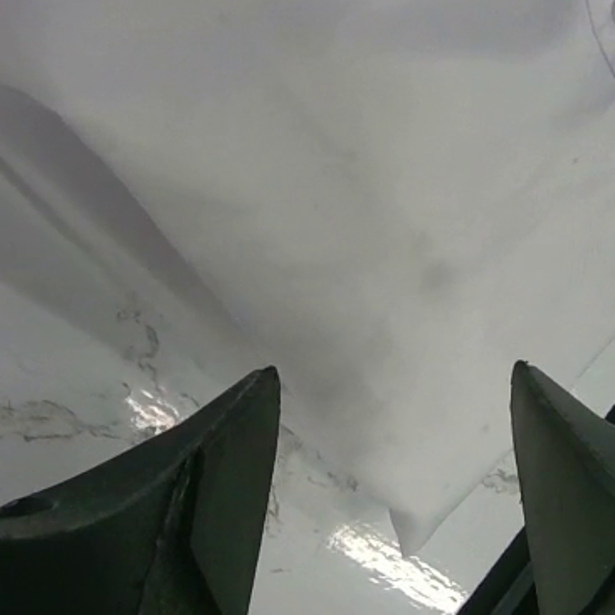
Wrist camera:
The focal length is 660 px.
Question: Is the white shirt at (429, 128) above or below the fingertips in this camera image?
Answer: Above.

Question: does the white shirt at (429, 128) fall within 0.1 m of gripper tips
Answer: Yes.

